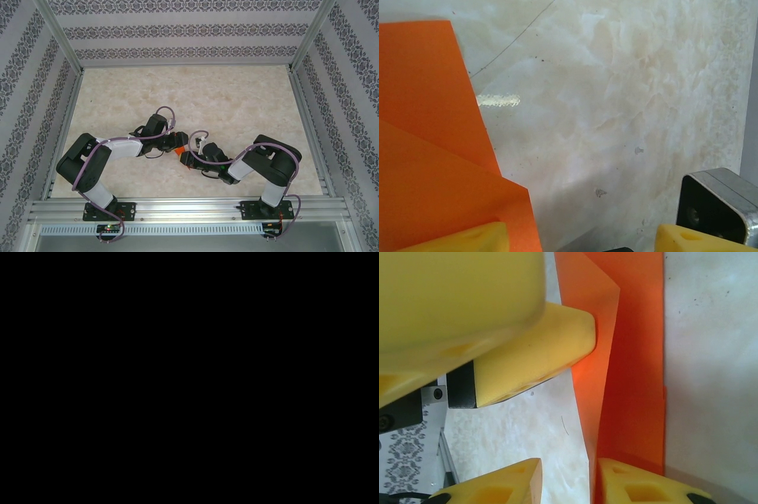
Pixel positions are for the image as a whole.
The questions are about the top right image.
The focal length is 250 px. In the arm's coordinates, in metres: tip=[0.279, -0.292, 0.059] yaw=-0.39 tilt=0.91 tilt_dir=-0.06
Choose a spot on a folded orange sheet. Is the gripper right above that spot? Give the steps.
Folded orange sheet: at (437, 172)
Spot straight below the gripper: (512, 202)
Offset right in the image ≈ -0.037 m
Offset up in the image ≈ 0.027 m
Image right, in the arm's axes = (cos(yaw), sin(yaw)) = (cos(-0.39), sin(-0.39)) = (0.925, -0.380)
Image up, in the arm's axes = (-sin(yaw), cos(yaw)) = (0.380, 0.925)
Move = offset right · image right + offset up · image up = -0.037 · (0.925, -0.380) + 0.027 · (0.380, 0.925) = (-0.024, 0.039) m
New position = tip + move = (0.279, -0.292) + (-0.024, 0.039) = (0.255, -0.253) m
Length of the move = √((-0.024)² + 0.039²) = 0.046 m
Lined up (within 0.02 m)? 0.046 ≥ 0.02, so no
